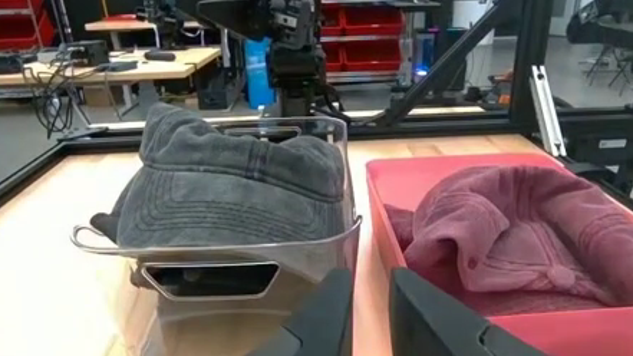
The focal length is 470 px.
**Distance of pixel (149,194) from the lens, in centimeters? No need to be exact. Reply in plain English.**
From the lens, pixel (149,194) is about 28 centimeters away.

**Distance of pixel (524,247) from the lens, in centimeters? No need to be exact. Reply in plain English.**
The depth of pixel (524,247) is 32 centimeters.

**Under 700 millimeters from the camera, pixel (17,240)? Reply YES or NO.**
YES.

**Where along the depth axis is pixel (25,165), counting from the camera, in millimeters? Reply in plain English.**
The depth of pixel (25,165) is 657 millimeters.

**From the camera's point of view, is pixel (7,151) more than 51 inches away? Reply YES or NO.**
YES.

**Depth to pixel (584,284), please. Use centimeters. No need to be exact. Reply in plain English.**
Seen from the camera, pixel (584,284) lies at a depth of 29 centimeters.

